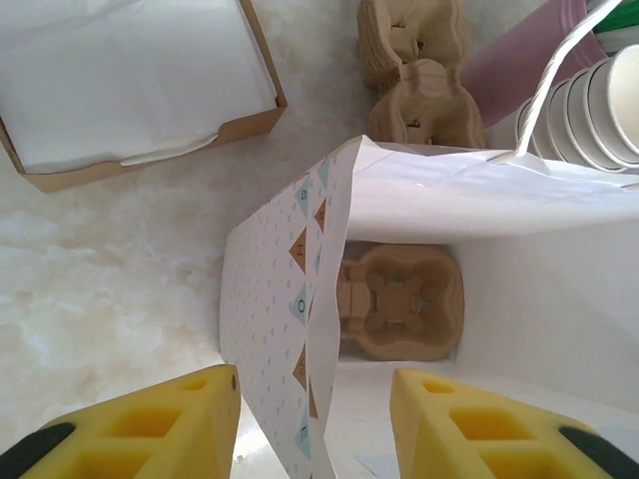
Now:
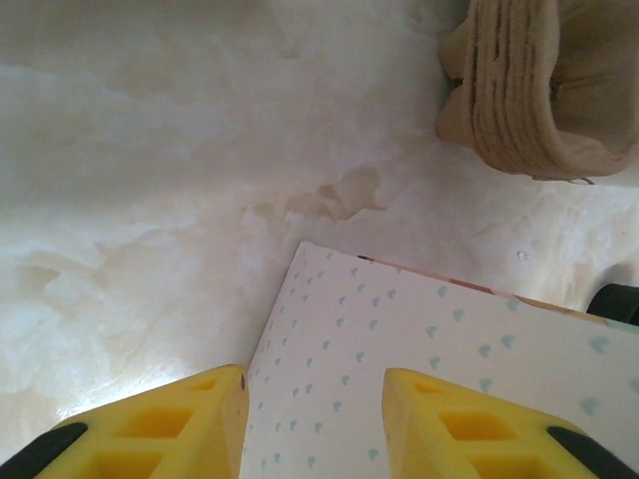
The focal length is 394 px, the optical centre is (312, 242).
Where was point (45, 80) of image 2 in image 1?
[182, 191]
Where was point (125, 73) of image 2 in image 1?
[212, 182]
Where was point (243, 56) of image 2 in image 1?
[262, 164]
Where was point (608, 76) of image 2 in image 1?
[458, 136]
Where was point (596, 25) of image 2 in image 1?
[444, 112]
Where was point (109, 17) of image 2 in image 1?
[204, 161]
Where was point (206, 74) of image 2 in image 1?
[246, 176]
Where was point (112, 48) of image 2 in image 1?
[206, 173]
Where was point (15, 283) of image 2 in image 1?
[176, 277]
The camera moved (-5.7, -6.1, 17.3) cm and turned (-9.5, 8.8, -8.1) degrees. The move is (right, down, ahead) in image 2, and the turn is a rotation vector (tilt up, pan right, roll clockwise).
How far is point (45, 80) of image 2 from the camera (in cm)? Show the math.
Match in image 1: (182, 191)
Lens distortion: small
Corrected for the turn = (182, 191) rotated by (9.5, -8.8, 8.1) degrees = (118, 92)
Parallax in x = 118 - 45 = 73 px
Pixels from centre = 118 - 312 = -194 px
Depth = (focal length · move right - pixels from centre · move ahead) / parallax = (394 · (-5.7) - (-194) · 17.3) / 73 = (-2245.8 - (-3356.2)) / 73 = 1110.4 / 73 = 15.2 cm
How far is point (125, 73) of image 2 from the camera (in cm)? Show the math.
Match in image 1: (212, 182)
Lens distortion: small
Corrected for the turn = (212, 182) rotated by (9.5, -8.8, 8.1) degrees = (154, 88)
Parallax in x = 154 - 125 = 29 px
Pixels from centre = 154 - 312 = -158 px
Depth = (focal length · move right - pixels from centre · move ahead) / parallax = (394 · (-5.7) - (-158) · 17.3) / 29 = (-2245.8 - (-2733.4)) / 29 = 487.6 / 29 = 16.8 cm
